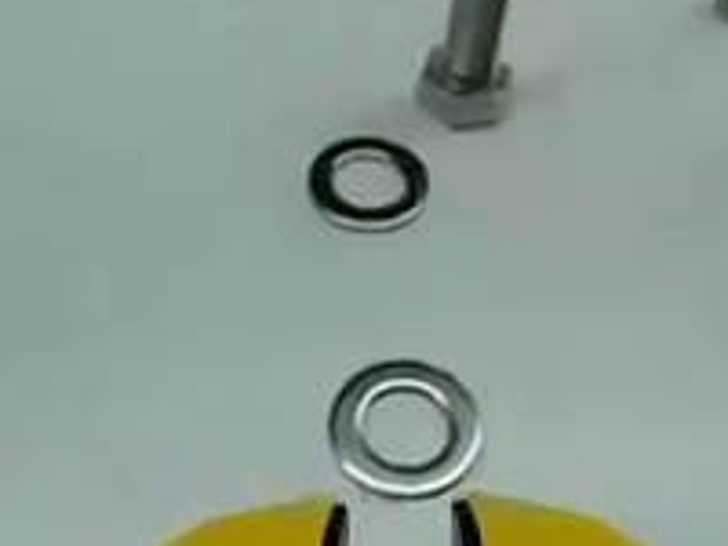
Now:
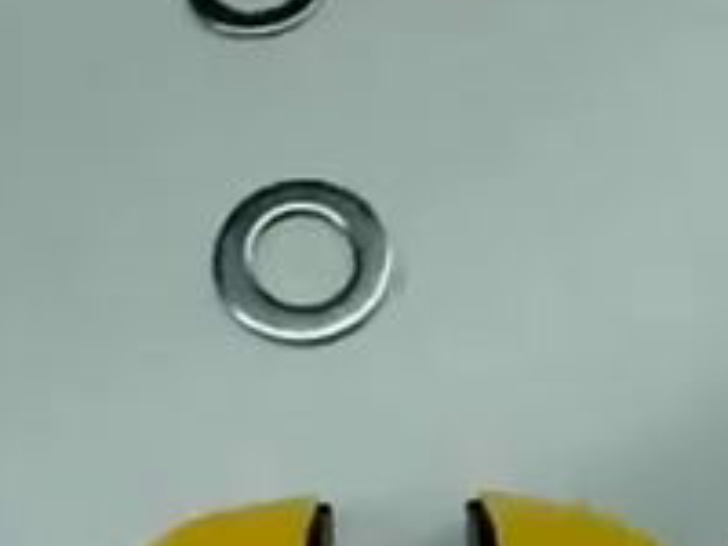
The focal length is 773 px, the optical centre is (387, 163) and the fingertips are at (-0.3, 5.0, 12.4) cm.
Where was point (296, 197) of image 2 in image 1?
[402, 375]
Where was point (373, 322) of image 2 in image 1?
[463, 483]
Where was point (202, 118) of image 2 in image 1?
[316, 298]
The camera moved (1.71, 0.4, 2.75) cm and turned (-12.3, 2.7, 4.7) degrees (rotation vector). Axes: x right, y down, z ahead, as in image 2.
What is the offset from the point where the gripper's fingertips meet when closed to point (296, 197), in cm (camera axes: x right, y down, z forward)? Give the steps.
Match in image 1: (402, 375)
Lens distortion: small
Corrected for the turn = (402, 375) rotated by (12.3, -2.7, -4.7) degrees = (376, 204)
Disparity in x = 376 − 296 = 80 px
Pixels from centre = 376 − 387 = -11 px
Depth = (focal length × move right − pixels from centre × move ahead) ÷ disparity = (773 × 1.71 − (-11) × 2.75) ÷ 80 = (1321.83 − (-30.25)) ÷ 80 = 1352.08 ÷ 80 = 16.9 cm
Right of the camera = (x − centre x) × depth ÷ focal length = (296 − 387) × 16.9 ÷ 773 = -2.0 cm
Down from the camera = (y − centre y) × depth ÷ focal length = (197 − 163) × 16.9 ÷ 773 = 0.7 cm
Offset = (right, down, depth) − fingertips = (-2.0, 0.7, 16.9) − (-0.3, 5.0, 12.4) = (-1.7, -4.3, 4.5) cm
Between the fingers? no
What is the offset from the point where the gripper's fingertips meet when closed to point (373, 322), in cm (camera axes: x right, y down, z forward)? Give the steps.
Match in image 1: (463, 483)
Lens distortion: too large to triangulate
Depth ≈ 15.5 cm
Right of the camera = (x − centre x) × depth ÷ focal length = (373 − 387) × 15.5 ÷ 773 = -0.3 cm
Down from the camera = (y − centre y) × depth ÷ focal length = (322 − 163) × 15.5 ÷ 773 = 3.2 cm
Offset = (right, down, depth) − fingertips = (-0.3, 3.2, 15.5) − (-0.3, 5.0, 12.4) = (0.0, -1.8, 3.1) cm
Between the fingers? no
